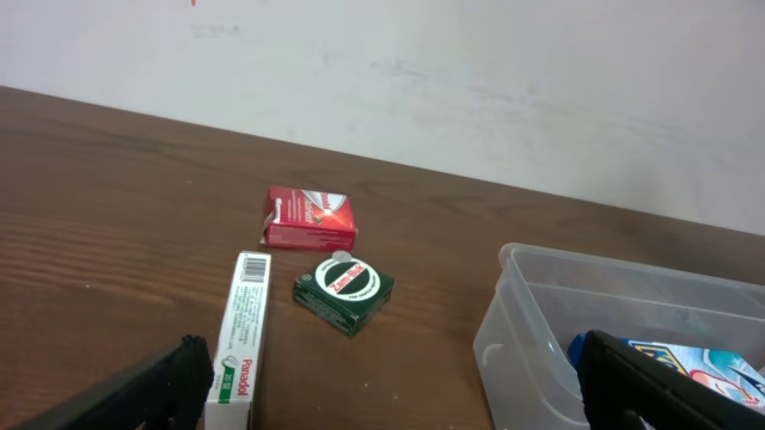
Question: Select the object farther from the gripper's fingertips: the red box at <308, 215> or the white Panadol box at <240, 341>.
Answer: red box

Question: To get to the dark green box at <343, 290>, does the red box at <308, 215> need to travel up or down in the frame?
Answer: down

Question: Which side should the gripper move toward to decrease its distance from the dark green box at <343, 290>?
Answer: left

Question: Does moving the gripper forward 8.6 centimeters result in the fingertips stopping short of the dark green box at <343, 290>? Return a boolean.
Answer: True

